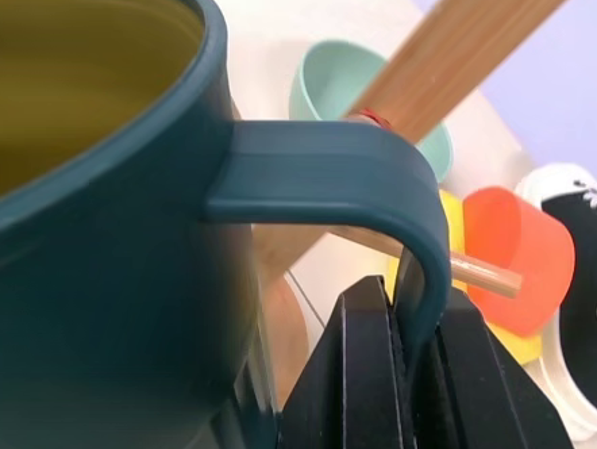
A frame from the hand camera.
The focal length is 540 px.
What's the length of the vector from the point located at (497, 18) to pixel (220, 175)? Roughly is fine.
0.09 m
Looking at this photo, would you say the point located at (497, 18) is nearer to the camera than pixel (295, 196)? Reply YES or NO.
NO
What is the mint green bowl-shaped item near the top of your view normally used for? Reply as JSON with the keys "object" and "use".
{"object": "mint green bowl-shaped item", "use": "holding food or drink"}
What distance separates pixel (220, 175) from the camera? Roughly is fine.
0.07 m
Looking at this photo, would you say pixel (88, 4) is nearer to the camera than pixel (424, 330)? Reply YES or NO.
NO
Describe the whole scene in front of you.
A large dark teal mug fills the left side of the view, with its handle right by the dark gripper fingers. Behind it is a wooden stand with a peg sticking out, on a pale surface. A mint green bowl or cup, an orange cup, something yellow and a white round-rimmed object with a dark surface are further back.
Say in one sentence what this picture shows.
It shows a close-up of a dark teal mug with its handle at a dark gripper, with a wooden stand and several colourful items on a pale surface behind.
